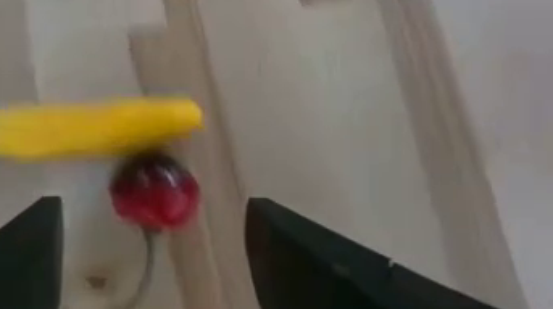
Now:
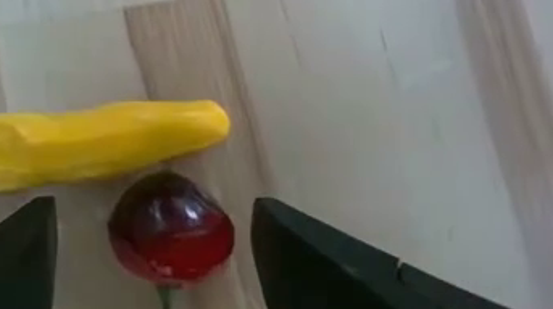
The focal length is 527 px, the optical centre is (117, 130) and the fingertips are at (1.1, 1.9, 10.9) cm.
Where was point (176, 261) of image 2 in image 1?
[158, 212]
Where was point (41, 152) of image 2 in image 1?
[63, 134]
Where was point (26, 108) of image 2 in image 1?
[54, 105]
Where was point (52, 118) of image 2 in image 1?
[72, 110]
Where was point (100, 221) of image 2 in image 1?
[104, 183]
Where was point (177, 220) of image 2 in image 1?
[160, 183]
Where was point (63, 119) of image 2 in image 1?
[80, 111]
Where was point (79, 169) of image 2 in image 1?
[90, 146]
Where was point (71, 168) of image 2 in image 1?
[85, 145]
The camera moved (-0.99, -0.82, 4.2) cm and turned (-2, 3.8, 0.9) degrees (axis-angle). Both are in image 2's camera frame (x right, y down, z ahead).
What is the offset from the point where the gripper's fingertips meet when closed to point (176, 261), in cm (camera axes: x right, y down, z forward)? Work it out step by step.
Match in image 1: (158, 212)
Lens distortion: small
Without the rotation = (158, 212) rotated by (2, -3.8, -0.9) degrees = (124, 193)
Parallax in y = 193 - 261 = -68 px
Pixels from centre = 193 - 130 = 63 px
Depth = (focal length * move down - pixels from centre * move ahead) / parallax = (527 * (-0.82) - 63 * 4.2) / (-68) = (-432.14 - 264.6) / (-68) = -696.74 / (-68) = 10.2 cm
Right of the camera = (x - centre x) * depth / focal length = (176 - 117) * 10.2 / 527 = 1.1 cm
Down from the camera = (y - centre y) * depth / focal length = (261 - 130) * 10.2 / 527 = 2.5 cm
From the fingertips = (right, down, depth) - fingertips = (1.1, 2.5, 10.2) - (1.1, 1.9, 10.9) = (0.0, 0.6, -0.7) cm
Between the fingers? yes
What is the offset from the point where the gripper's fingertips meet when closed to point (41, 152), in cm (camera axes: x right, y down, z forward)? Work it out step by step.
Match in image 1: (63, 134)
Lens distortion: small
Without the rotation = (63, 134) rotated by (2, -3.8, -0.9) degrees = (27, 117)
Parallax in y = 117 - 152 = -35 px
Pixels from centre = 117 - 130 = -13 px
Depth = (focal length * move down - pixels from centre * move ahead) / parallax = (527 * (-0.82) - (-13) * 4.2) / (-35) = (-432.14 - (-54.6)) / (-35) = -377.54 / (-35) = 10.8 cm
Right of the camera = (x - centre x) * depth / focal length = (41 - 117) * 10.8 / 527 = -1.6 cm
Down from the camera = (y - centre y) * depth / focal length = (152 - 130) * 10.8 / 527 = 0.5 cm
From the fingertips = (right, down, depth) - fingertips = (-1.6, 0.5, 10.8) - (1.1, 1.9, 10.9) = (-2.7, -1.4, -0.1) cm
Between the fingers? maybe
